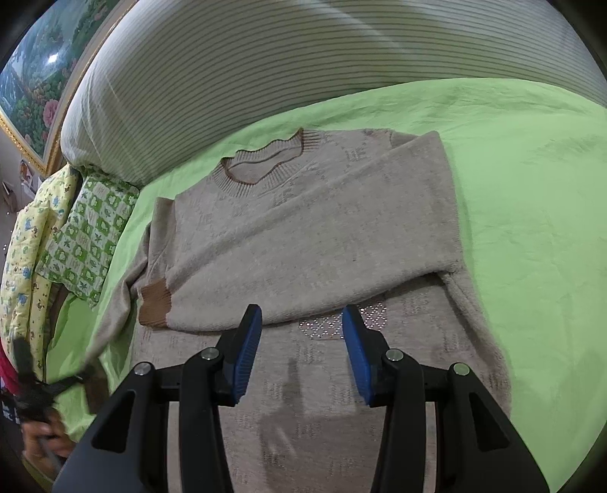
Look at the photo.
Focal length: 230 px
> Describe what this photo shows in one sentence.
A black gripper with blue-tipped fingers is in front of a partly folded beige sweater on a green bed sheet, with a striped cushion behind it and a hand holding a dark device at the lower left.
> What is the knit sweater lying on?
The sweater is lying on a light green sheet.
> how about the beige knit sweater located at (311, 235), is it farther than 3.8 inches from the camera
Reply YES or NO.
YES
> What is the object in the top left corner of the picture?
It is a colorful picture in a gold-colored frame.
